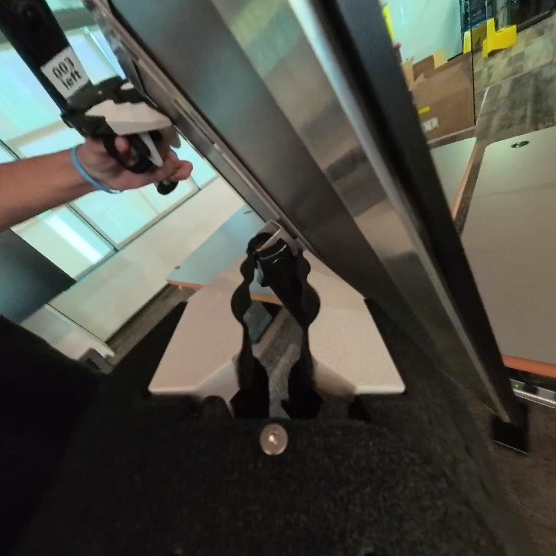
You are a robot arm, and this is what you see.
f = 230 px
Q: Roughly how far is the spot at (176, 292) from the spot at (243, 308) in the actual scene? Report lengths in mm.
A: ~3286 millimetres
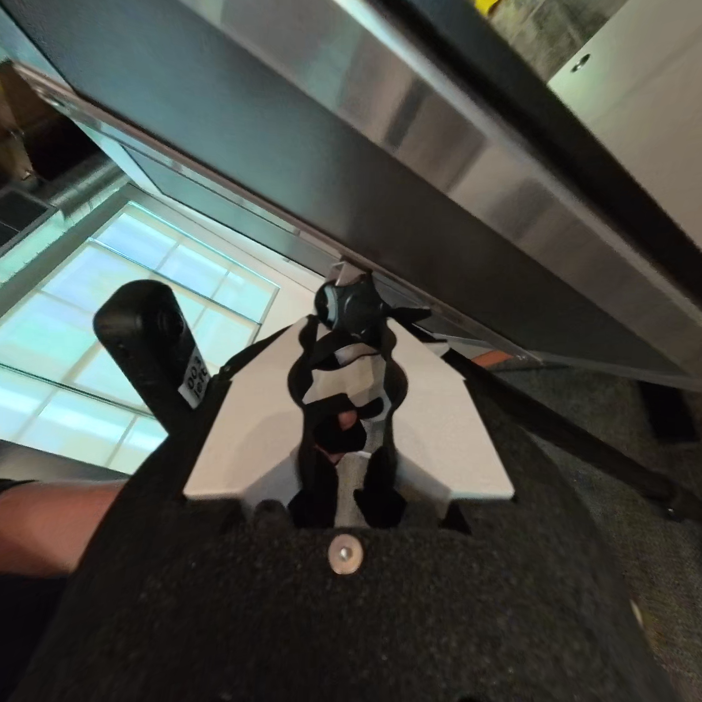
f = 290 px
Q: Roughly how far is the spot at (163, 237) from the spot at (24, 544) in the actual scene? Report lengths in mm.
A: ~4394 millimetres
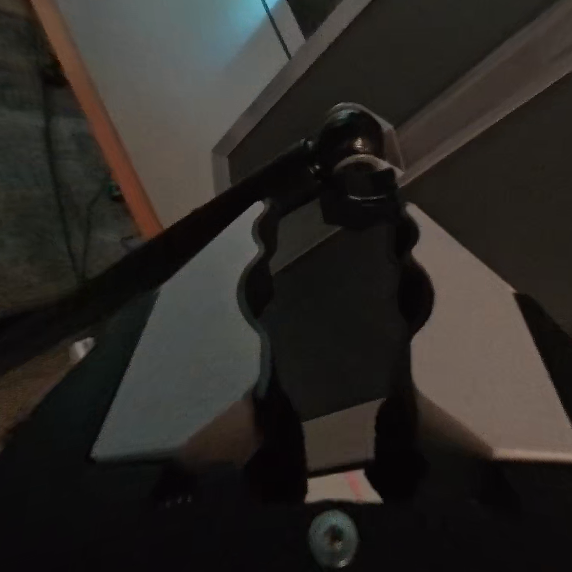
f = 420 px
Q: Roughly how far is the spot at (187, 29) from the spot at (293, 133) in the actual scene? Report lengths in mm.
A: ~533 millimetres
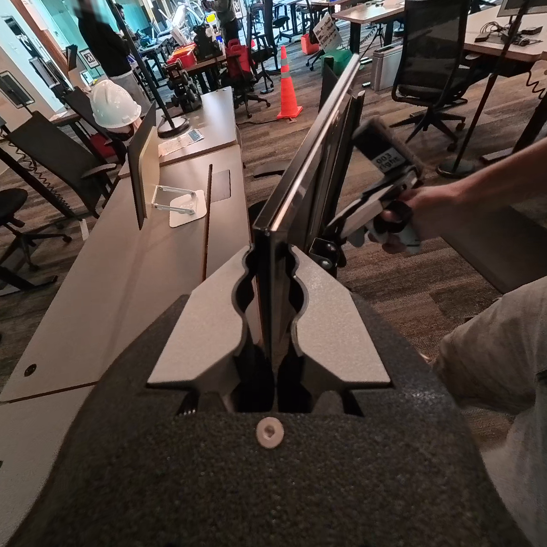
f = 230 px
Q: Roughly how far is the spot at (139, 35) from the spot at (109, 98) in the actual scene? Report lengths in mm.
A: ~5411 millimetres
